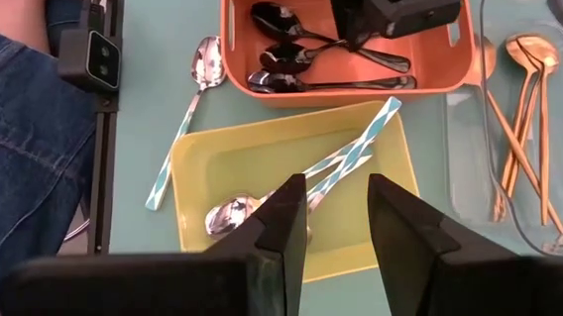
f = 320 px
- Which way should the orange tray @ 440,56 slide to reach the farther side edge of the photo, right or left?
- left
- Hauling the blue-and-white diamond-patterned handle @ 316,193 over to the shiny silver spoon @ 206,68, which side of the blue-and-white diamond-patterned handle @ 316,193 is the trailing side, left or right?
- right
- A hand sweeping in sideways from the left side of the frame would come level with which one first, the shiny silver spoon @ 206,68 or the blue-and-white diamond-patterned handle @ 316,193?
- the shiny silver spoon
